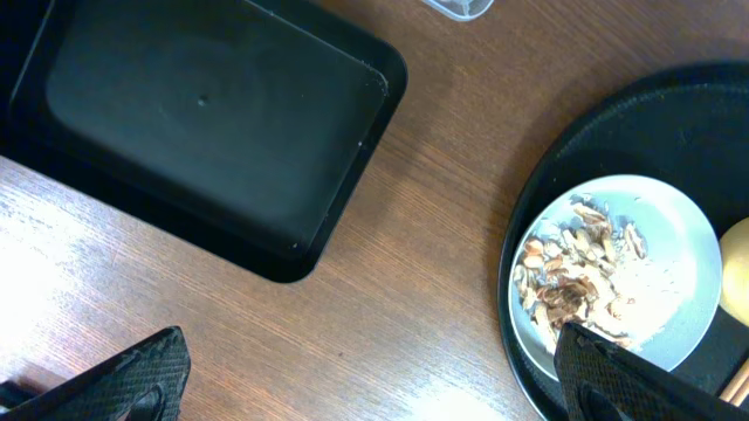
Q1. can u tell if the black tray at <664, 132> is left or right of gripper
A1. Right

Q2. In the photo, does the pale grey round plate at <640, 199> appear to the left of the hand? (Y/N)
A2. N

Q3. Work out how far the black tray at <664, 132> is from the camera's viewpoint. (Unit: metres)
A3. Approximately 0.325 metres

Q4. Is the pale grey round plate beyond where the jaws end up after a 0.16 metres advance along their pointing direction? (Y/N)
A4. Y

